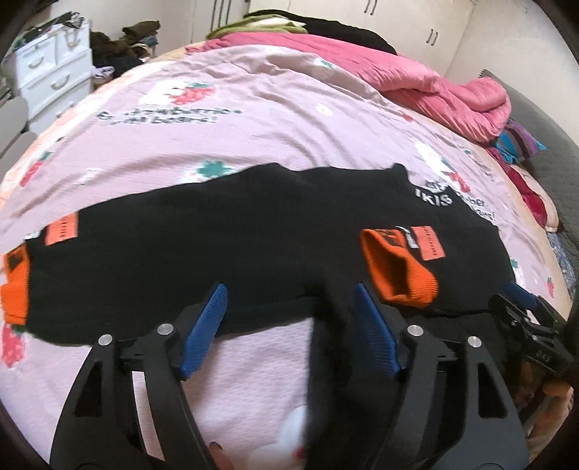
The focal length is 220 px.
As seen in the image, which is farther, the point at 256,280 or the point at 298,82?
the point at 298,82

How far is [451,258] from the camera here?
0.732ft

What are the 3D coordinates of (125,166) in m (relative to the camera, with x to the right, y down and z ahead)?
(-0.183, -0.070, 0.191)

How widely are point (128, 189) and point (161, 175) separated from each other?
0.039 metres

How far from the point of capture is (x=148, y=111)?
0.891 ft

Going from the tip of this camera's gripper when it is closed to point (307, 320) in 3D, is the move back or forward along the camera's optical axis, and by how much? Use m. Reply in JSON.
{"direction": "forward", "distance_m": 0.025}

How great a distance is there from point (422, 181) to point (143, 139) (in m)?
0.430

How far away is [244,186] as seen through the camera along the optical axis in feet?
0.655

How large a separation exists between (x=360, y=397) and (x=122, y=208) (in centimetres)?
24.2

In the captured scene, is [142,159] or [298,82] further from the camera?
[298,82]

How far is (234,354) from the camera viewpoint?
0.416 ft

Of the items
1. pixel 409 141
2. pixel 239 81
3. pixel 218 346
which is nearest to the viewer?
pixel 218 346

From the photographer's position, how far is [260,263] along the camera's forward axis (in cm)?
16.0

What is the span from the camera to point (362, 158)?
306 millimetres

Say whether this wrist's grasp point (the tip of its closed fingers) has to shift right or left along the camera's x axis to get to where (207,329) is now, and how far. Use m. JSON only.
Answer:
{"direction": "left", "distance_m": 0.033}

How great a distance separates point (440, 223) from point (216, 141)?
317 mm

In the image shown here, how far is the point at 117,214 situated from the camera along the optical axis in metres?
0.156

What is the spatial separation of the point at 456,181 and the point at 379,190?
0.291m

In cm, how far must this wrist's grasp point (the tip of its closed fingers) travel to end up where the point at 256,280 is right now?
3.1

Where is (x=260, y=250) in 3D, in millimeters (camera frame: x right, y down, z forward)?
(-22, 15, 166)

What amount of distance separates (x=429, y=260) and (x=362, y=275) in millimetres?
102

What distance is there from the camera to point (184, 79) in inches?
14.32

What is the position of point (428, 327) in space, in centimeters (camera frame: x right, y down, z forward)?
(13.0, 9.1, 16.4)

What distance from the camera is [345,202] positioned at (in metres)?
0.226

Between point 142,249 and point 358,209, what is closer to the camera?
point 142,249

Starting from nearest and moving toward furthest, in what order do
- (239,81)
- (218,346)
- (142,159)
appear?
(218,346) < (142,159) < (239,81)

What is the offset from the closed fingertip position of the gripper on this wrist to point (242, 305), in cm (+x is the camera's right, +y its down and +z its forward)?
(-3.1, 1.6, 1.2)
